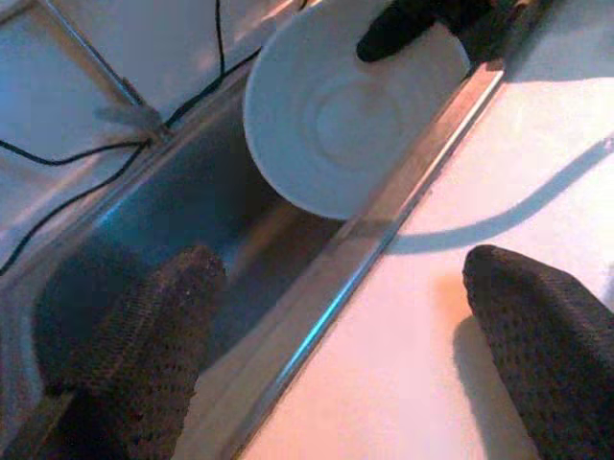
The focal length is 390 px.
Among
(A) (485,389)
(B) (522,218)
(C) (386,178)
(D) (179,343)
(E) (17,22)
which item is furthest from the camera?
(E) (17,22)

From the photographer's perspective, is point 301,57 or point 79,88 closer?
point 301,57

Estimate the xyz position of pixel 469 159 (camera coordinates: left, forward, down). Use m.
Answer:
(-0.071, 0.169, -0.033)

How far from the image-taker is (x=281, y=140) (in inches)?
12.57

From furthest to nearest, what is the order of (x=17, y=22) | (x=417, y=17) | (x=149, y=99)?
(x=149, y=99)
(x=17, y=22)
(x=417, y=17)

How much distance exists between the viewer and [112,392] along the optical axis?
2.21 inches

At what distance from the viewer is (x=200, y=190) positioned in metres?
0.479

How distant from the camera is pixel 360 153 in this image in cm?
32.9

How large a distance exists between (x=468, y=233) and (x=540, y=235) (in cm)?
2.3

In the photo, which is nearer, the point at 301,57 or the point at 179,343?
the point at 179,343

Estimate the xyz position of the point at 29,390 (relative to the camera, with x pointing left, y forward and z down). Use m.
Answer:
(0.174, 0.240, 0.097)

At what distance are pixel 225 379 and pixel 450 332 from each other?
3.40 inches

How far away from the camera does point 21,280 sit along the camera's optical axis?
394 mm

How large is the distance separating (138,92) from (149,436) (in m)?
0.538

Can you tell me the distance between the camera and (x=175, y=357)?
73 mm

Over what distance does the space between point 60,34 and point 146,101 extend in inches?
4.66

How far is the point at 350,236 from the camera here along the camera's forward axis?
0.169m

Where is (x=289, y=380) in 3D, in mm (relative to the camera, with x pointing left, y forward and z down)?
(7, 133, 51)

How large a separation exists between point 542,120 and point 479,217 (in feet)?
0.202

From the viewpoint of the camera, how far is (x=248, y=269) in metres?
0.498

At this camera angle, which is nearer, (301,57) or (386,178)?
(386,178)

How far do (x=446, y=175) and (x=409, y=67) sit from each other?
159 millimetres

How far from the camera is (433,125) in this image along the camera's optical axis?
19.7 centimetres
